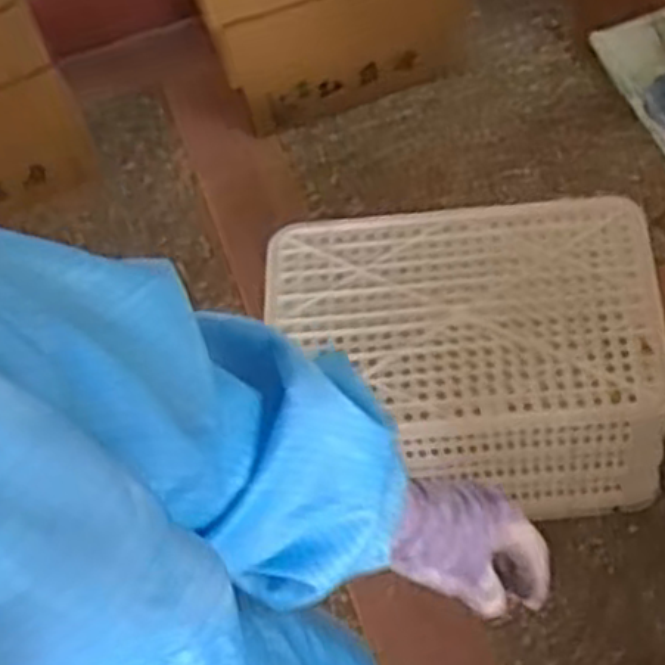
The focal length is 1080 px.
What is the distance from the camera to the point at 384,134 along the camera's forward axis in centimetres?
195.1

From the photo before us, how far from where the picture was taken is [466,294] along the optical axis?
4.613ft

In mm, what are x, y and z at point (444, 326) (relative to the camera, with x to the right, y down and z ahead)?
(147, -8, 1398)

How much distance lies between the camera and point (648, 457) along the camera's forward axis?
4.666ft

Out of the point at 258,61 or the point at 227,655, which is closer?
the point at 227,655

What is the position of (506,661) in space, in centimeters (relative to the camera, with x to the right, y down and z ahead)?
(23.2, 43.8, 142.1)

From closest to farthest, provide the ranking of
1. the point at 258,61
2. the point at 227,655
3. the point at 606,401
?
the point at 227,655, the point at 606,401, the point at 258,61

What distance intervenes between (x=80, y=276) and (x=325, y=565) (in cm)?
21.2

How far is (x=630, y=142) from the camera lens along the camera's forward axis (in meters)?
1.865

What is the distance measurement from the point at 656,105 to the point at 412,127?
105.8cm

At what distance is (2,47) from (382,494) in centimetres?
134.3

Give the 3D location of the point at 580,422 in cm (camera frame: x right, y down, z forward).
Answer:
(31.0, 11.3, 132.8)

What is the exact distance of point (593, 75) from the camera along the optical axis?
1.992 metres

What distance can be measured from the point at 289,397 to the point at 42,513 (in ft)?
0.916

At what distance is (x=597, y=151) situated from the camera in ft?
6.130

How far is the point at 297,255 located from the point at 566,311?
1.211 feet

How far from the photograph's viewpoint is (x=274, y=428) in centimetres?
53.7

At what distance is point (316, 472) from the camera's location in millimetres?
541

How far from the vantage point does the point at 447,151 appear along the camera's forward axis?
76.26 inches

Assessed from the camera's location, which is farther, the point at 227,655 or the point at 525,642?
the point at 525,642

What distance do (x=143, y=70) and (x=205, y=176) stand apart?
253 mm

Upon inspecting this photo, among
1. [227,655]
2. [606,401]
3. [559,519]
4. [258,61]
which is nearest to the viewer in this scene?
[227,655]
